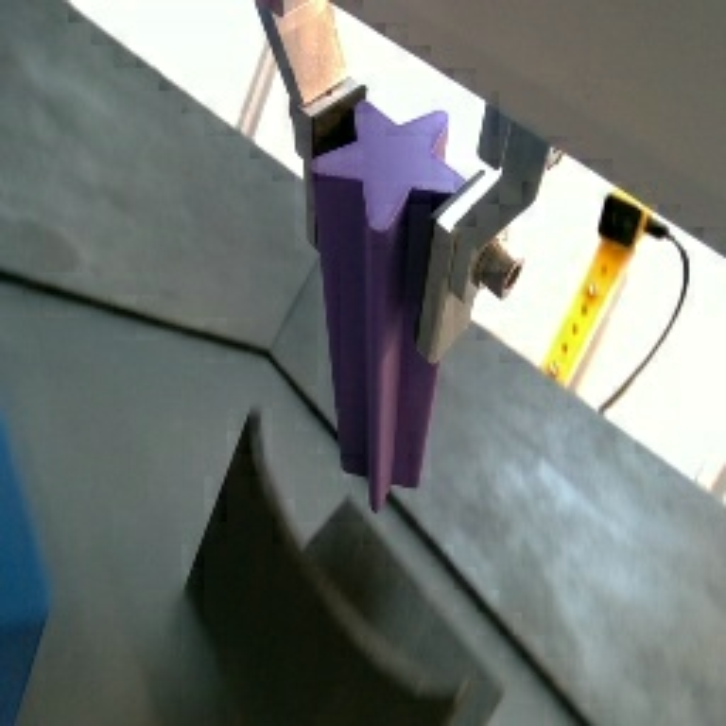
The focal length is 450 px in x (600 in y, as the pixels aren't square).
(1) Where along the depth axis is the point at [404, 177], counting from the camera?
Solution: Roughly 12.1 centimetres.
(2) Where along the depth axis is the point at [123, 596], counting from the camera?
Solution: Roughly 18.9 centimetres.
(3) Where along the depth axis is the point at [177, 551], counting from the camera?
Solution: Roughly 22.6 centimetres.
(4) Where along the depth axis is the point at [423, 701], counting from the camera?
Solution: Roughly 13.5 centimetres.
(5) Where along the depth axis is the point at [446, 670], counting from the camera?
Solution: Roughly 22.4 centimetres.
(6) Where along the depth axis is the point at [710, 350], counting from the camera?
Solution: Roughly 55.1 centimetres.
